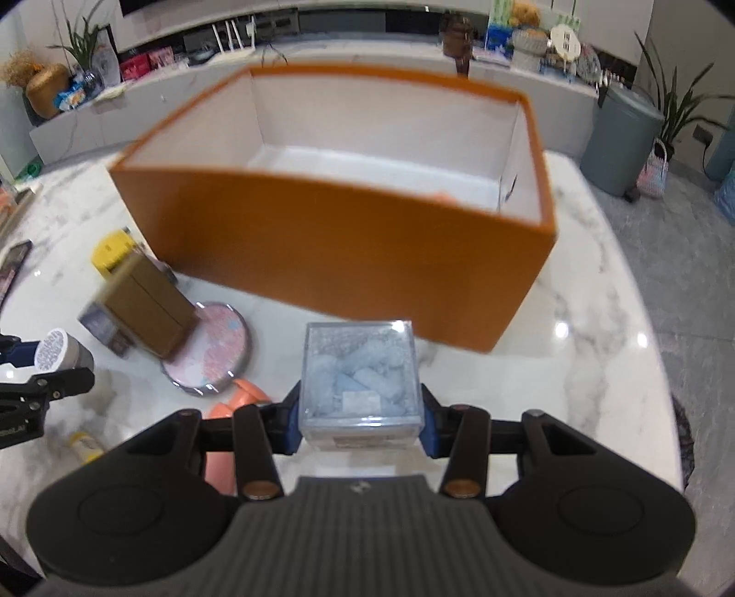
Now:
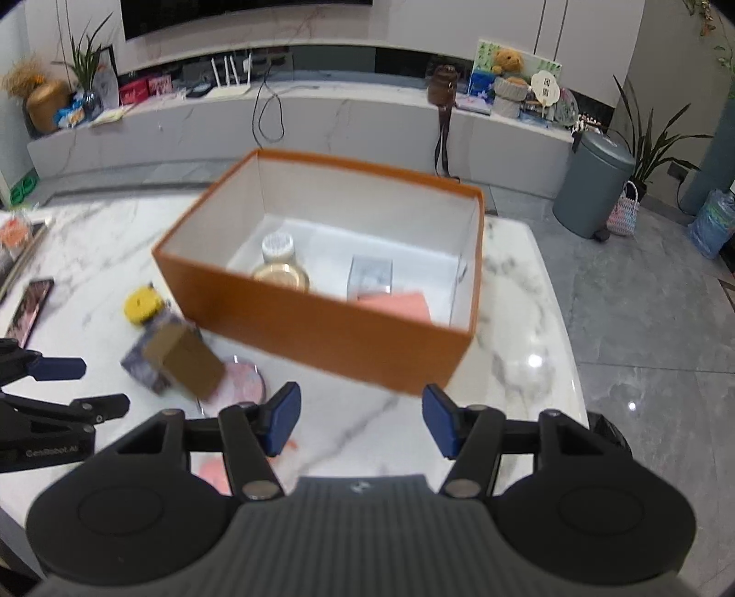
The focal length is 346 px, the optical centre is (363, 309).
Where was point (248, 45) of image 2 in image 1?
[250, 10]
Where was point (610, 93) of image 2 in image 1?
[632, 50]
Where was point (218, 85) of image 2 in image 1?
[221, 51]
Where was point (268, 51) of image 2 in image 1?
[272, 14]
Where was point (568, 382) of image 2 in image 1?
[643, 332]
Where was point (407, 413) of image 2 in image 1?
[449, 369]
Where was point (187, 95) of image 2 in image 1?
[189, 64]
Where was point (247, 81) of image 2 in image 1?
[251, 45]
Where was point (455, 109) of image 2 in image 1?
[473, 62]
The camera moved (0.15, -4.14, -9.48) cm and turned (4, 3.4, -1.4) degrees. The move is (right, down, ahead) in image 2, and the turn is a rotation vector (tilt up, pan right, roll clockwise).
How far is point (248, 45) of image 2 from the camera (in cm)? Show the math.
Same point in image 1: (250, 10)
Lens distortion: too large to triangulate
Estimated depth ≈ 115.8 cm
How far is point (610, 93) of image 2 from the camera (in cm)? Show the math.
Same point in image 1: (632, 50)
Lens distortion: too large to triangulate
Estimated depth ≈ 106.2 cm
